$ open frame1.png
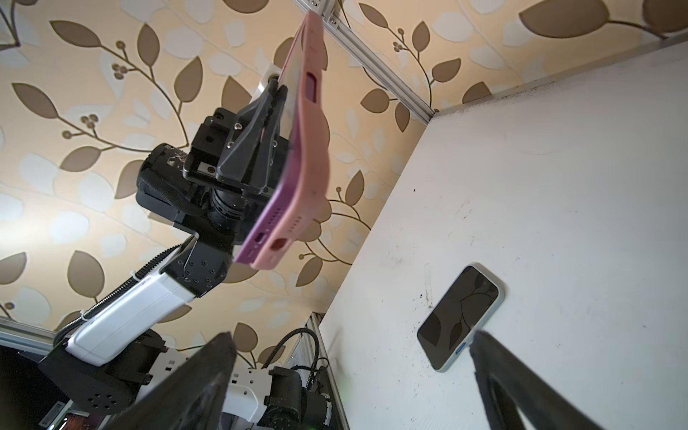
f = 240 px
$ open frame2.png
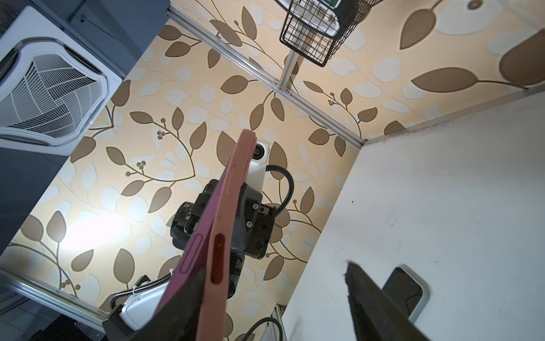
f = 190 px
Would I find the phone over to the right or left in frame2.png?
right
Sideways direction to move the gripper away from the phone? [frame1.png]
left
